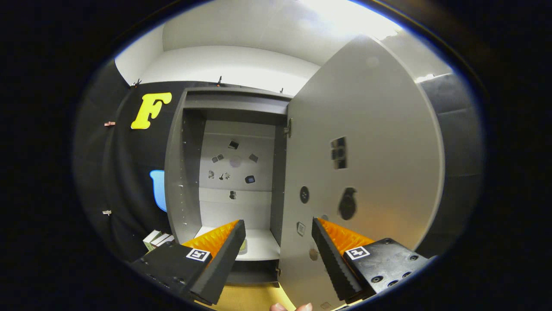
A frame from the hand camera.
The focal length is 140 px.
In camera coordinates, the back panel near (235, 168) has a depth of 25 inches.
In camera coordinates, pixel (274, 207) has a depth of 24 inches.
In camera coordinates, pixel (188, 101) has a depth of 12 inches.
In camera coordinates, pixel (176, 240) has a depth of 11 inches.
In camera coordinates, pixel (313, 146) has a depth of 10 inches.
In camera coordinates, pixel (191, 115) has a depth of 16 inches.
